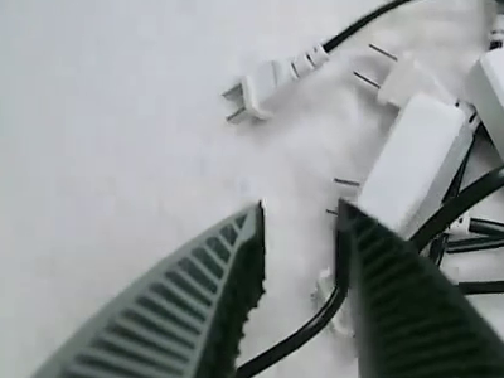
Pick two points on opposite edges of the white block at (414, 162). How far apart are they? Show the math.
Real span ≈ 2.7 cm
Edge pixels: (383, 146), (448, 181)
Apparent span = √((448 - 383)² + (181 - 146)²) = 74 px
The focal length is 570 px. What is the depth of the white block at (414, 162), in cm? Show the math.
Depth = focal length · real span / apparent span = 570 · 2.7 / 74 = 20.8 cm
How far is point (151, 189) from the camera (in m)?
0.262
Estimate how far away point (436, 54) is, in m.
0.227
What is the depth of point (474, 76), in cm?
19.9
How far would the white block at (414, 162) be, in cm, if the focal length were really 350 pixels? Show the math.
Depth = focal length · real span / apparent span = 350 · 2.7 / 74 = 12.8 cm
